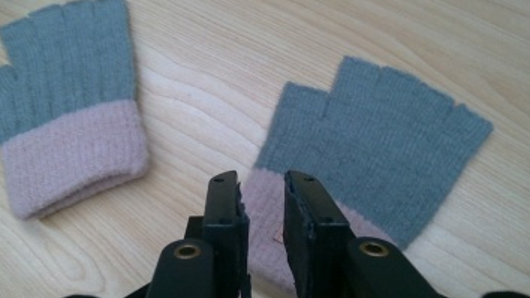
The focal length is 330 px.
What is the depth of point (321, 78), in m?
0.217
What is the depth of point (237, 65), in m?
0.222
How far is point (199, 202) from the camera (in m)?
0.189
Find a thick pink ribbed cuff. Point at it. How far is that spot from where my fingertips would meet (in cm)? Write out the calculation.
Where the fingertips would meet: at (259, 200), depth: about 11.2 cm
Thick pink ribbed cuff: at (75, 156), depth: about 19.1 cm
Ahead = object depth - fingertip depth = 19.1 - 11.2 = 7.9 cm
Right of the fingertips: about -10.2 cm
Down from the fingertips: about -2.0 cm
Straight-line distance = sqrt(ahead^2 + right^2 + down^2) = sqrt(7.9^2 + (-10.2)^2 + (-2.0)^2) = 13.1 cm
